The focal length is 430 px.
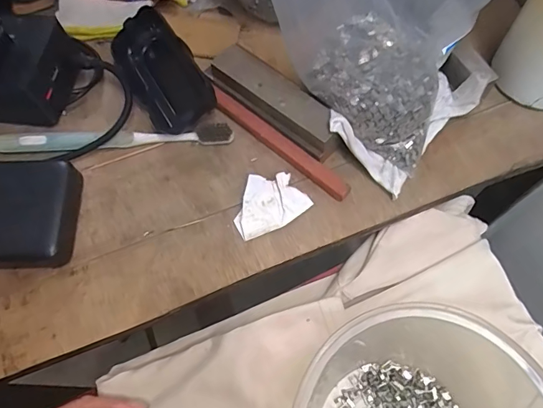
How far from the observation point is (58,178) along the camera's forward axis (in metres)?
0.291

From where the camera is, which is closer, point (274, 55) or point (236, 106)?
point (236, 106)

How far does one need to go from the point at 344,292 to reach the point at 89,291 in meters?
0.174

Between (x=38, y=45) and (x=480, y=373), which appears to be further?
(x=38, y=45)

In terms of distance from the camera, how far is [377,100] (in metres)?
0.283

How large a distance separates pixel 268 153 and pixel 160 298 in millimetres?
130

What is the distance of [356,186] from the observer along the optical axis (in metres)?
0.315

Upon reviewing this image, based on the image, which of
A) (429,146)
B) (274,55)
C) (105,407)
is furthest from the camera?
(274,55)

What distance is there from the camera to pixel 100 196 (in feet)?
1.045

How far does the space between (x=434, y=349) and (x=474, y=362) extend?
0.089ft

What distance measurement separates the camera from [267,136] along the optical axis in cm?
32.3

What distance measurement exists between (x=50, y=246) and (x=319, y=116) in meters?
0.199

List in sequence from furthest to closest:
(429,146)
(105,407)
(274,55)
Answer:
(274,55), (429,146), (105,407)

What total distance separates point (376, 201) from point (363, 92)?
0.252 feet

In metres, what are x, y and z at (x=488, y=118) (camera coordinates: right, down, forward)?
(0.170, -0.067, 0.338)

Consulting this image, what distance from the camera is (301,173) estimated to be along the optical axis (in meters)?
0.320

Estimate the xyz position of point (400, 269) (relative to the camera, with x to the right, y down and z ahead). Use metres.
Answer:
(0.093, 0.047, 0.312)

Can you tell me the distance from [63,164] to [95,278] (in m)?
0.083

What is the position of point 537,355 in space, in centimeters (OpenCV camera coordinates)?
(18.4, 10.4, 29.9)

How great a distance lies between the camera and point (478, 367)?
0.295 m

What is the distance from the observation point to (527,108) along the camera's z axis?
0.333m

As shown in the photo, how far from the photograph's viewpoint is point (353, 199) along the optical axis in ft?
1.023

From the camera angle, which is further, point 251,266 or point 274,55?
point 274,55
